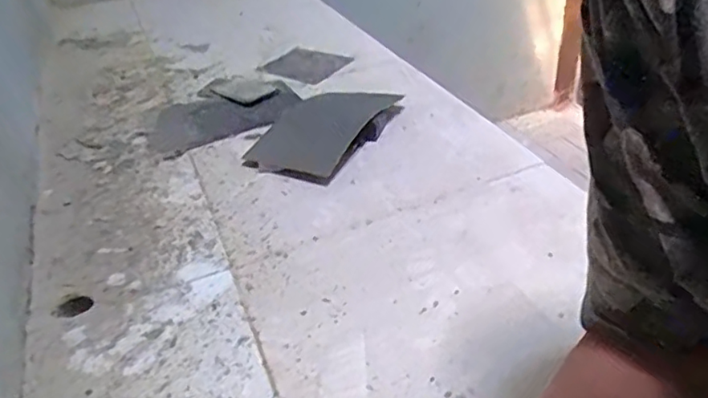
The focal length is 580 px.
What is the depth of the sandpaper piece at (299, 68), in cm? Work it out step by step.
Edge pixels: (257, 68), (353, 58)
Real size ~ 17.7 cm
Size in pixels = sqrt((353 - 257)**2 + (68 - 58)**2) = 97 px
Distance from the camera = focal length * real size / size in pixels = 580 * 17.7 / 97 = 105.8 cm
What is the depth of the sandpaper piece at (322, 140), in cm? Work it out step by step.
Edge pixels: (243, 158), (403, 96)
Real size ~ 24.8 cm
Size in pixels = sqrt((403 - 243)**2 + (158 - 96)**2) = 172 px
Distance from the camera = focal length * real size / size in pixels = 580 * 24.8 / 172 = 83.6 cm
